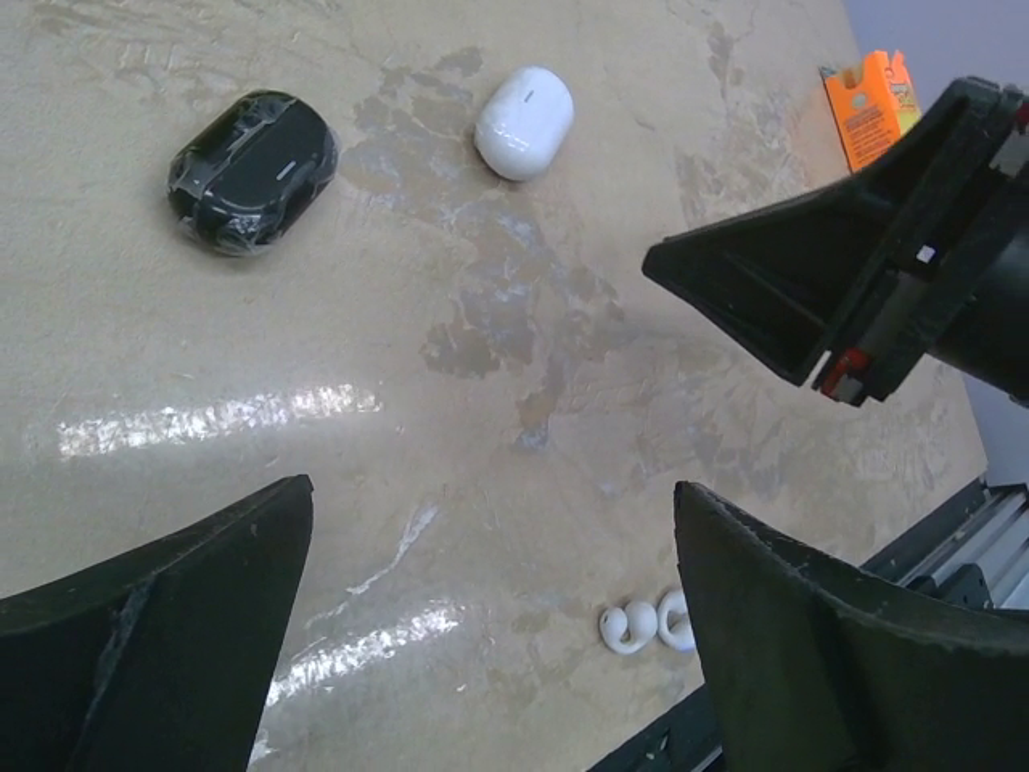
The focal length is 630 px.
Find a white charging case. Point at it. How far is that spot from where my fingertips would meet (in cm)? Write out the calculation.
Where the fingertips would meet: at (490, 494), depth ≈ 14.8 cm
White charging case: at (523, 124), depth ≈ 28.7 cm
Forward = object depth − fingertip depth = 28.7 − 14.8 = 13.9 cm
Right of the fingertips ≈ 0.8 cm
Down from the fingertips ≈ -14.7 cm
Total distance = √(forward² + right² + down²) = √(13.9² + 0.8² + (-14.7)²) = 20.2 cm
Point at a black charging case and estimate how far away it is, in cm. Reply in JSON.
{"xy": [259, 164], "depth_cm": 20.6}
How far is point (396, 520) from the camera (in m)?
0.23
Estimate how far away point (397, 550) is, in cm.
23.2
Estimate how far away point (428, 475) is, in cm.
24.6
